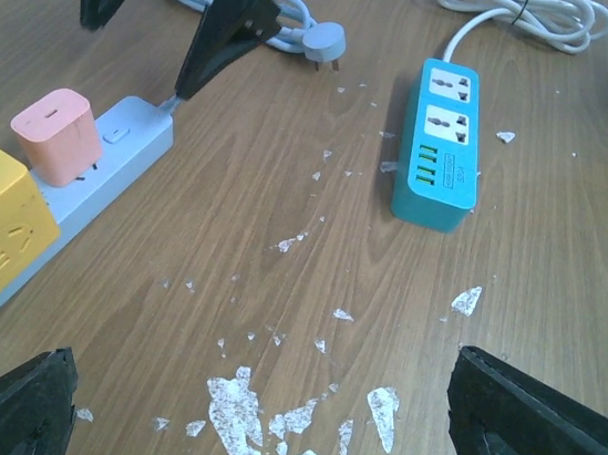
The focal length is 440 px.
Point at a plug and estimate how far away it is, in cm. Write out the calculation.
Pixel: (326, 39)
Endpoints: (304, 46), (346, 46)
Span in pixels = 346 - 304 = 42 px
Physical span ~ 3.7 cm
Depth = focal length * physical span / span in pixels = 440 * 3.7 / 42 = 38.8 cm
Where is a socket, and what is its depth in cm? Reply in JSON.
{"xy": [133, 128], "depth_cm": 30.2}
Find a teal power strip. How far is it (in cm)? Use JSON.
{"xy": [436, 173], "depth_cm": 30.4}
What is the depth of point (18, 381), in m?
0.08
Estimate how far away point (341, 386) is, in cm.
24.8
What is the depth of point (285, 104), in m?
0.37
